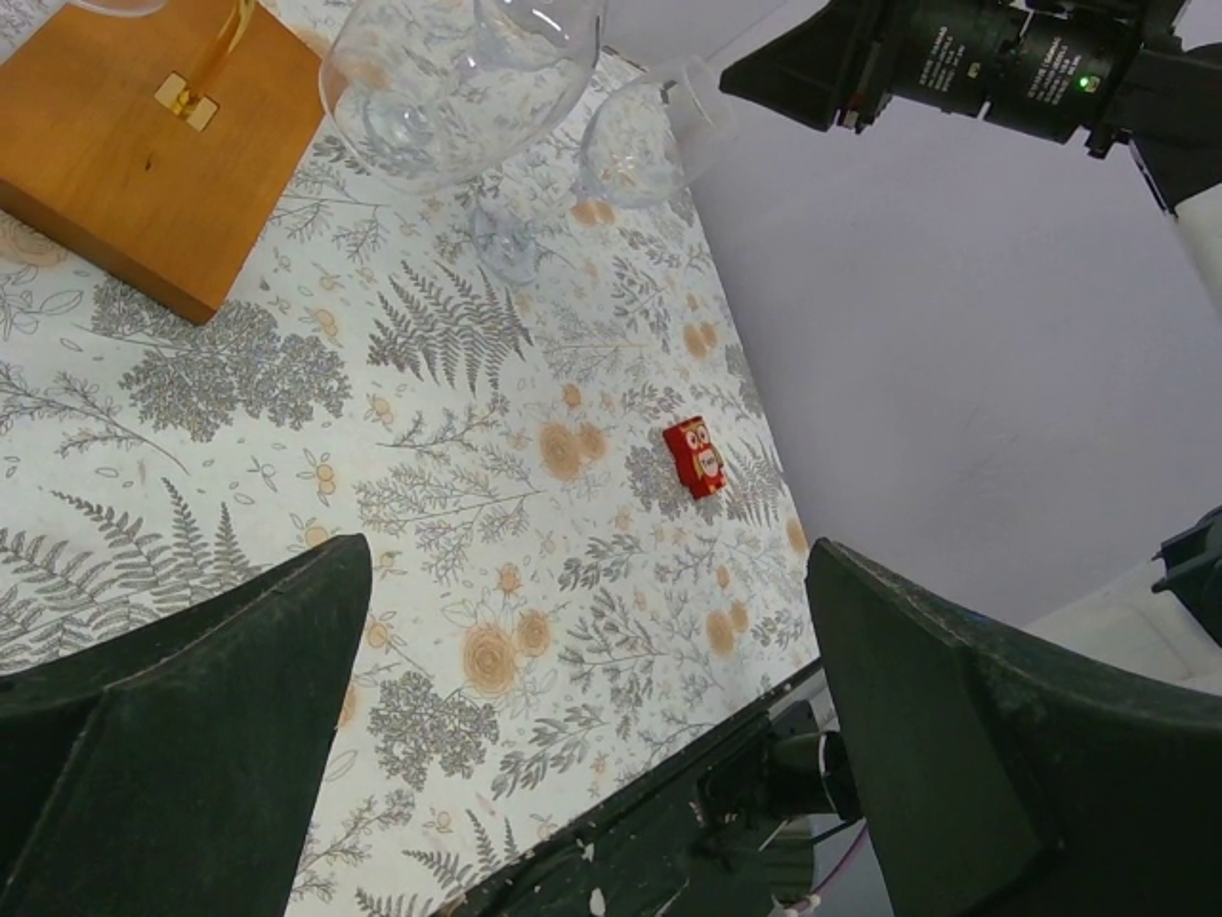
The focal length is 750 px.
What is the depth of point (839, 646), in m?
0.131
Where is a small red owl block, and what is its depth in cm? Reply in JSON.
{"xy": [697, 459], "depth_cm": 67.0}
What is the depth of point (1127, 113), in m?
0.367
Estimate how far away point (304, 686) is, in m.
0.117
